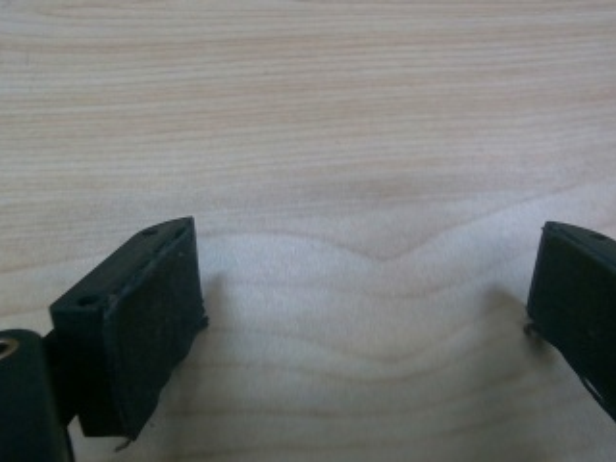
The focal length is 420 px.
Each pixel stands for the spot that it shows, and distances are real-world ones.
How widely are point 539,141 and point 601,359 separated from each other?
0.074 m

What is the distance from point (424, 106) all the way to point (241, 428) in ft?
0.341

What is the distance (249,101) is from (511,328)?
10.0cm

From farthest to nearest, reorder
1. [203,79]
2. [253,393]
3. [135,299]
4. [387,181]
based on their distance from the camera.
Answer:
[203,79] → [387,181] → [253,393] → [135,299]

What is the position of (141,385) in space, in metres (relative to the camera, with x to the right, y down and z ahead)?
(-0.027, 0.025, 0.069)

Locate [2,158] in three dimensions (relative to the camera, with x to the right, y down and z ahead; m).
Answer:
(-0.091, -0.022, 0.128)

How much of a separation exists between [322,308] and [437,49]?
0.099 meters

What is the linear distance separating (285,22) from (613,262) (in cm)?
12.9

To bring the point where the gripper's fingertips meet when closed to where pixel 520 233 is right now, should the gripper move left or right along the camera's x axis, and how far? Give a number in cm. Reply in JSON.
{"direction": "right", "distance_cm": 4.2}

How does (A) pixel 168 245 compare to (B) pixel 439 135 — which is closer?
(A) pixel 168 245

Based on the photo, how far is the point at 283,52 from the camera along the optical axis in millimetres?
143

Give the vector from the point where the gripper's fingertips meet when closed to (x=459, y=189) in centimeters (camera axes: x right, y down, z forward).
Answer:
(2.8, -1.9, 0.3)

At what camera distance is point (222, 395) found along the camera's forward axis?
0.094m

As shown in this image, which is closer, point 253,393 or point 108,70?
point 253,393

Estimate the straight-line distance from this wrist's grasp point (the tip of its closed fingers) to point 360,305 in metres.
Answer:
0.015

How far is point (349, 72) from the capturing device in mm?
137

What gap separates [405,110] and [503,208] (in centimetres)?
4.3

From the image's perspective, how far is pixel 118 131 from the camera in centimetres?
13.0

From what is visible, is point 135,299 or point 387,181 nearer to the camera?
point 135,299

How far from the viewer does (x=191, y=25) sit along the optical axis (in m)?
0.151

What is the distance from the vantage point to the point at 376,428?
0.294ft

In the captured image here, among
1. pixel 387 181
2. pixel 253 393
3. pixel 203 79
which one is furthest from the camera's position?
pixel 203 79

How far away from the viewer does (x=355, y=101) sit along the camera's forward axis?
0.433 ft

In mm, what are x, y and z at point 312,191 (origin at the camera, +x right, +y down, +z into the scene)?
(2, -11, 118)

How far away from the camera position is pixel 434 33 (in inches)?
5.68

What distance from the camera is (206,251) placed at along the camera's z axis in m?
0.111

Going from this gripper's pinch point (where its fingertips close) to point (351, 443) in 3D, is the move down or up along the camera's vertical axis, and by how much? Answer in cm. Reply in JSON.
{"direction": "down", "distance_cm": 3.8}
